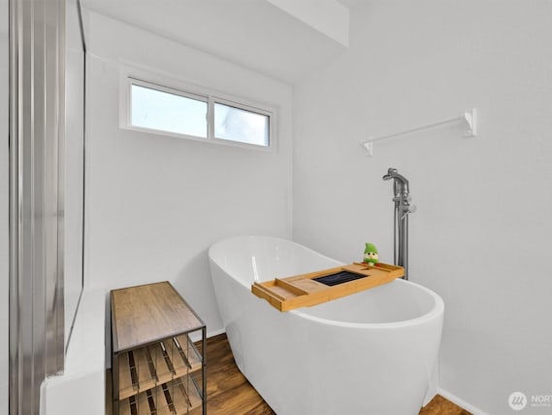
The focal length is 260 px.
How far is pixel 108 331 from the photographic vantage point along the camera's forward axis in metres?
1.62

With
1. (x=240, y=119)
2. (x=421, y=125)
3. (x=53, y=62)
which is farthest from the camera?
(x=240, y=119)

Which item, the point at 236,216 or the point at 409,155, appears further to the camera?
the point at 236,216

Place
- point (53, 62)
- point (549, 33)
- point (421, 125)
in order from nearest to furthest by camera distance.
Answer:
point (53, 62), point (549, 33), point (421, 125)

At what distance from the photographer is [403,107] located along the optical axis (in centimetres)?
154

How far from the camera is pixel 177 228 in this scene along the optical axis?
190cm

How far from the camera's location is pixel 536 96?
1.02 meters

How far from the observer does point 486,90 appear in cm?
117

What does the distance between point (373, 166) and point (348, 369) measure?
50.2 inches

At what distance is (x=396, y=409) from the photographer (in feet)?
2.97

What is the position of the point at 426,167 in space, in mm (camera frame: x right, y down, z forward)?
(861, -227, 1424)

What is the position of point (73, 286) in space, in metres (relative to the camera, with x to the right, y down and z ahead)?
(-0.81, 0.32, 1.07)

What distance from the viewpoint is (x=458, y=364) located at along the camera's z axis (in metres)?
1.29

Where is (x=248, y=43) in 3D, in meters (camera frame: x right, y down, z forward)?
(-0.19, -1.20, 1.88)

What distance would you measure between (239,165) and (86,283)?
1298 mm

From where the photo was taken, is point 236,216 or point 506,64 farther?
point 236,216

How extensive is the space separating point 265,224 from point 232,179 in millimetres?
512

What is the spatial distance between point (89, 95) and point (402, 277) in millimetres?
2130

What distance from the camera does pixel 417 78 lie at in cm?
145

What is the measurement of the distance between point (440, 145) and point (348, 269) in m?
0.85

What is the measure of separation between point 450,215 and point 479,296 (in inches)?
16.5

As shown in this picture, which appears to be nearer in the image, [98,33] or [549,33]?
[549,33]

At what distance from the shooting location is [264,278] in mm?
2137
